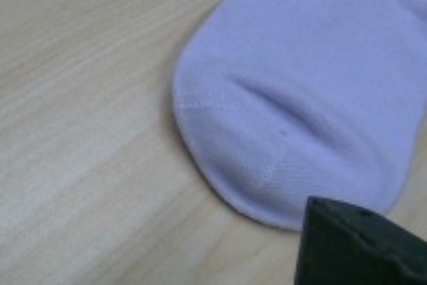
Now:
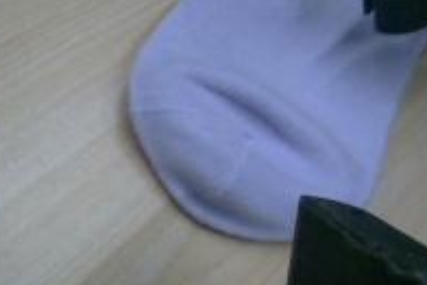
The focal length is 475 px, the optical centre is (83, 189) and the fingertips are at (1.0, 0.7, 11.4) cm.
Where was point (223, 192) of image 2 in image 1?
[263, 184]
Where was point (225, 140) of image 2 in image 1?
[264, 136]
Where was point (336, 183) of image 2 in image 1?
[369, 178]
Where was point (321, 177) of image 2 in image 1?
[355, 172]
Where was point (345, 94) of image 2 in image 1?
[375, 96]
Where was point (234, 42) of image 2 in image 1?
[269, 45]
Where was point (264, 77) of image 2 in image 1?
[298, 78]
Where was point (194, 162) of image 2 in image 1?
[236, 156]
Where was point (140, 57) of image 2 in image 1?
[182, 59]
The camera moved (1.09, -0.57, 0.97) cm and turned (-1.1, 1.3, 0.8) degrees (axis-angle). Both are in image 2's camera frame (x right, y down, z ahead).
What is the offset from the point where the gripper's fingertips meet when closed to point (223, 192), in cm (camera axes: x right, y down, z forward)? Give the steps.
In image 1: (263, 184)
Lens distortion: small
Corrected for the turn = (263, 184) rotated by (1.1, -1.3, -0.8) degrees = (251, 173)
Shift in x = 251 - 223 = 28 px
Pixels from centre = 251 - 83 = 168 px
Depth = (focal length × move right - pixels from centre × move ahead) / shift = (475 × 1.09 - 168 × 0.97) / 28 = (517.75 - 162.96) / 28 = 354.79 / 28 = 12.7 cm
Right of the camera = (x - centre x) × depth / focal length = (223 - 83) × 12.7 / 475 = 3.7 cm
Down from the camera = (y - centre y) × depth / focal length = (192 - 189) × 12.7 / 475 = 0.1 cm
From the fingertips = (right, down, depth) - fingertips = (3.7, 0.1, 12.7) - (1.0, 0.7, 11.4) = (2.7, -0.6, 1.3) cm
Would closing now pinch that exact spot? maybe
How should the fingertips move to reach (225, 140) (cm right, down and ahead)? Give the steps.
In image 1: (264, 136)
Lens distortion: small
Corrected for the turn = (264, 136) rotated by (1.1, -1.3, -0.8) degrees = (251, 125)
Shift in x = 251 - 225 = 26 px
Pixels from centre = 251 - 83 = 168 px
Depth = (focal length × move right - pixels from centre × move ahead) / shift = (475 × 1.09 - 168 × 0.97) / 26 = (517.75 - 162.96) / 26 = 354.79 / 26 = 13.6 cm
Right of the camera = (x - centre x) × depth / focal length = (225 - 83) × 13.6 / 475 = 4.1 cm
Down from the camera = (y - centre y) × depth / focal length = (140 - 189) × 13.6 / 475 = -1.4 cm
From the fingertips = (right, down, depth) - fingertips = (4.1, -1.4, 13.6) - (1.0, 0.7, 11.4) = (3.1, -2.1, 2.2) cm
Would closing now pinch that exact spot? no
